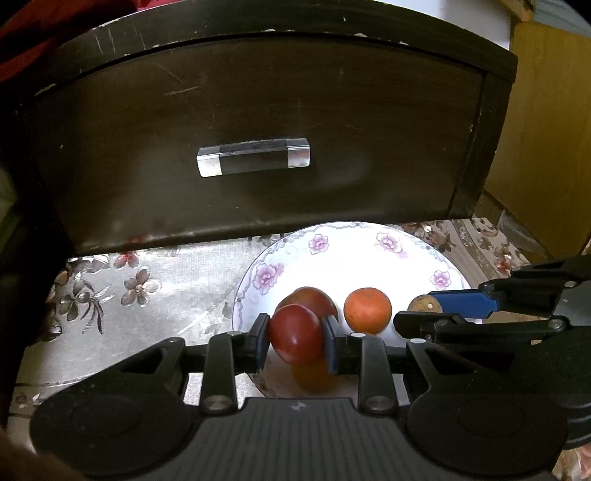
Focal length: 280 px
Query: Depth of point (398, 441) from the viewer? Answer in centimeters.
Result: Roughly 4.6 cm from the viewpoint.
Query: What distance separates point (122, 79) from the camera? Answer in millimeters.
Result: Maybe 148 mm.
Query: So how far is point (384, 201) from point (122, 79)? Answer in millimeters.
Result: Straight line: 273 mm.
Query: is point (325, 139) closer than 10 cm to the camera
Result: no
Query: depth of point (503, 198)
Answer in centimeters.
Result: Close to 65.8 cm.
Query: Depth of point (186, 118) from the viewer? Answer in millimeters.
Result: It's about 187 mm away.
